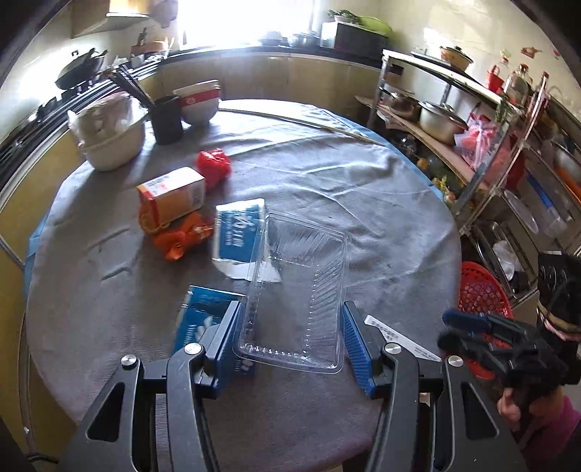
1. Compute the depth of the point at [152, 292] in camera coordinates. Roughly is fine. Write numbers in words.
Twenty-one centimetres.
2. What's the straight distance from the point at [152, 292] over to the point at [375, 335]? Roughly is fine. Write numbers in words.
Twenty-three centimetres.
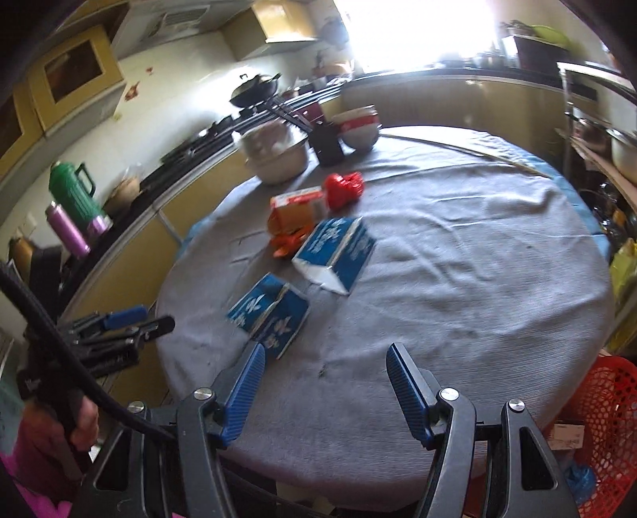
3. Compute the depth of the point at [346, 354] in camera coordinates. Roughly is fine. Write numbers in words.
Twenty-two centimetres.
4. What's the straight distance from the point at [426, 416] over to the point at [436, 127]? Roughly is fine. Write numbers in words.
Seventy-seven centimetres.
